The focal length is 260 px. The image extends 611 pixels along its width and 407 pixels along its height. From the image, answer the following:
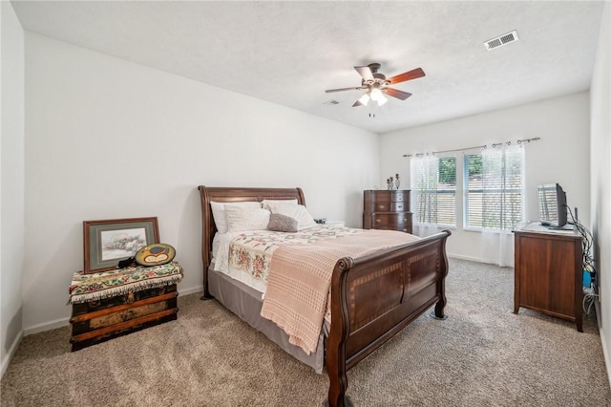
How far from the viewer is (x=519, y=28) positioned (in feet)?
7.66

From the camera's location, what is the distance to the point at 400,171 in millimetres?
5984

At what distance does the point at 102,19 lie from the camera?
2271 mm

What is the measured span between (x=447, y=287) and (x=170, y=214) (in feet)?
12.4

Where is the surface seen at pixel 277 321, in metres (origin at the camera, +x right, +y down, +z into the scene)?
(-0.21, 0.89, 1.97)

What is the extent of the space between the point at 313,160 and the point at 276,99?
128cm

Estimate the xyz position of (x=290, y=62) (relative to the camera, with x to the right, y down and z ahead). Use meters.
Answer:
(-0.17, -1.59, 2.96)

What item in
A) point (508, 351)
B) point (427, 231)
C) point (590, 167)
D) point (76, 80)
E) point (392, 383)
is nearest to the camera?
point (392, 383)

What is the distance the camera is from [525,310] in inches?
111

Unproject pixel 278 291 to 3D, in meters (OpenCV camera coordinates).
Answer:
(-0.21, 0.68, 2.02)

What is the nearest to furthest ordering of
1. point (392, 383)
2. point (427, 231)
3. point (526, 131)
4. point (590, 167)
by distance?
point (392, 383) < point (590, 167) < point (526, 131) < point (427, 231)

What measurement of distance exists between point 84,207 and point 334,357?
9.23 ft

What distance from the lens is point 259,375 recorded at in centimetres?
184

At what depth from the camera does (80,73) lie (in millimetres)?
2662

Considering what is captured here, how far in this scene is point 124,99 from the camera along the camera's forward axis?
2.92m

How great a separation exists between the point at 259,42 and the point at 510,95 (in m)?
3.76

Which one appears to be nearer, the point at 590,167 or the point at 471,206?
the point at 590,167

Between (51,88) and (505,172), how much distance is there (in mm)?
6276

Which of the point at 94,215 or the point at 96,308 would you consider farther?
the point at 94,215

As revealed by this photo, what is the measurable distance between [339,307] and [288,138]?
137 inches

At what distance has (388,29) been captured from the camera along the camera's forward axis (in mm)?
2338

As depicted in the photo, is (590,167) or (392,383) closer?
(392,383)

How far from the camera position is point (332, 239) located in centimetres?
266
